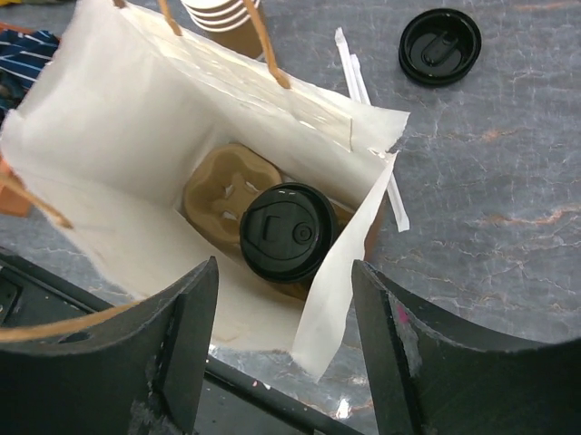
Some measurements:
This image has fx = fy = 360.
Operator: Which way is the bag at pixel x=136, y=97, left or right of the gripper jaws?
Robot: Going by the photo, left.
Operator: If the hand keeps moving straight where it points, how far until the fingertips are level with the bag? Give it in cm.
Robot: The bag: 16.2cm.
